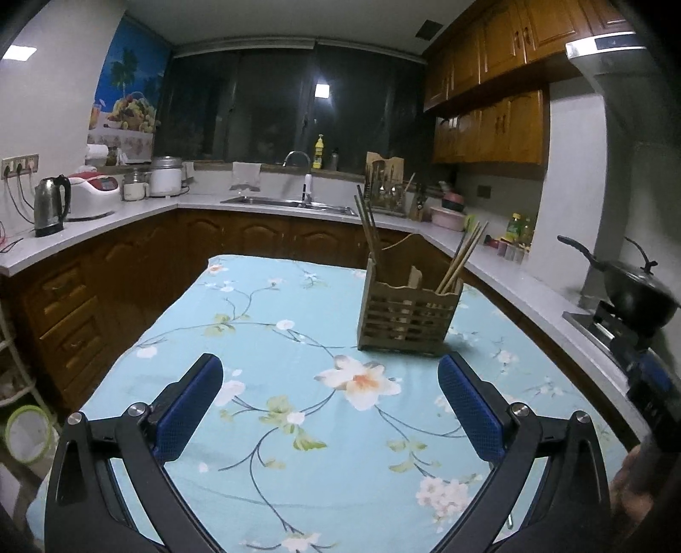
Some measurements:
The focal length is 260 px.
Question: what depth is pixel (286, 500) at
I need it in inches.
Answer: approximately 6.6 in

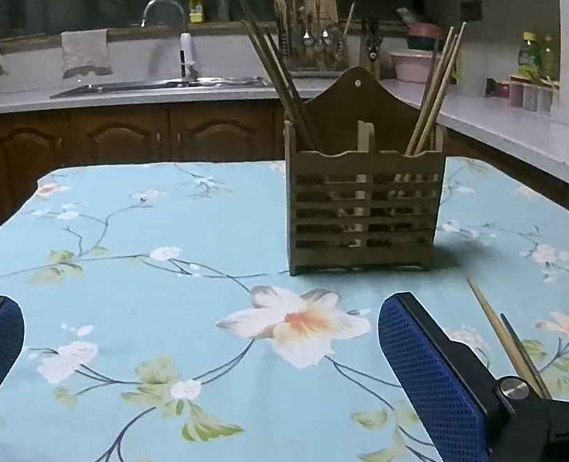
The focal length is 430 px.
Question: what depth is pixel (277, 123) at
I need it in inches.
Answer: approximately 55.8 in

